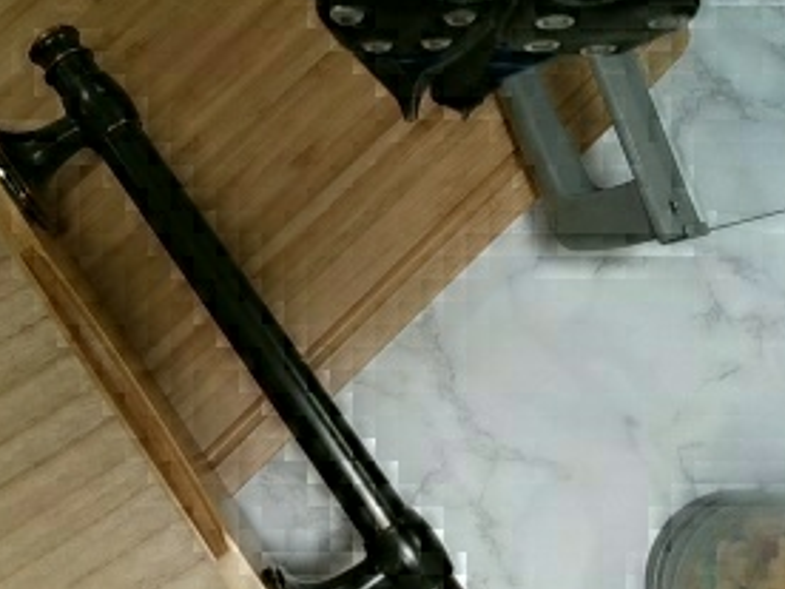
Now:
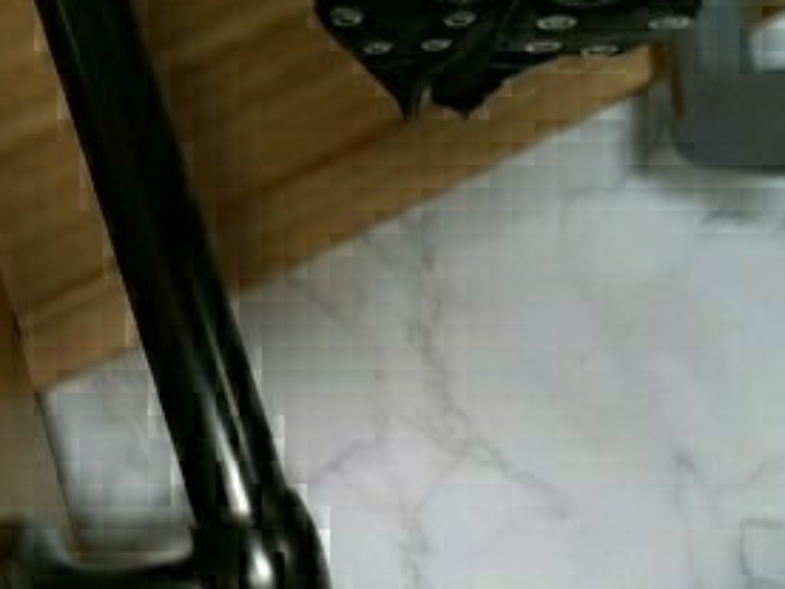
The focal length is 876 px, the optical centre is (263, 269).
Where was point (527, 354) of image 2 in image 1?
[515, 384]
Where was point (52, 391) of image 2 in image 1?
[237, 493]
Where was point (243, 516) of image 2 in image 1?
[389, 529]
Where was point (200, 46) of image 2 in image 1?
[263, 259]
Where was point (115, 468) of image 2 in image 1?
[288, 529]
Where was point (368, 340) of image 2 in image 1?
[417, 405]
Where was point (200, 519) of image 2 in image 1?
[366, 537]
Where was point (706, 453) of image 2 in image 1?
[642, 413]
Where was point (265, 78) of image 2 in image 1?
[307, 266]
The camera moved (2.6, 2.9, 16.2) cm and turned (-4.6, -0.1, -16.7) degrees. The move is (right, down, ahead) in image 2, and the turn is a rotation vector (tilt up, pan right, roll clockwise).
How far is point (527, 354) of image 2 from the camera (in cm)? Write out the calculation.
In image 1: (515, 384)
Lens distortion: small
Without the rotation = (515, 384) rotated by (4.6, 0.1, 16.7) degrees = (481, 381)
Parallax in x = 481 - 527 = -46 px
Pixels from centre = 481 - 263 = 218 px
Depth = (focal length × move right - pixels from centre × move ahead) / parallax = (876 × 2.6 - 218 × 16.2) / (-46) = (2277.6 - 3531.6) / (-46) = -1254 / (-46) = 27.3 cm
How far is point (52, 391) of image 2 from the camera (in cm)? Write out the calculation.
In image 1: (237, 493)
Lens distortion: small
Without the rotation = (237, 493) rotated by (4.6, 0.1, 16.7) degrees = (187, 404)
Parallax in x = 187 - 52 = 135 px
Pixels from centre = 187 - 263 = -76 px
Depth = (focal length × move right - pixels from centre × move ahead) / parallax = (876 × 2.6 - (-76) × 16.2) / 135 = (2277.6 - (-1231.2)) / 135 = 3508.8 / 135 = 26.0 cm
